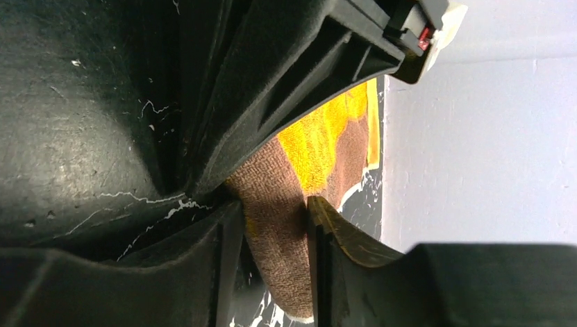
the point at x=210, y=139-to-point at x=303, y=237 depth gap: 5.7 cm
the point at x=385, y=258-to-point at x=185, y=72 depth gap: 2.5 cm
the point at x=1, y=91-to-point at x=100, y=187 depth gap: 2.1 cm
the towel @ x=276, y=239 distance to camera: 14.7 cm
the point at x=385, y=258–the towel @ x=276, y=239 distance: 8.3 cm
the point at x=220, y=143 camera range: 9.4 cm
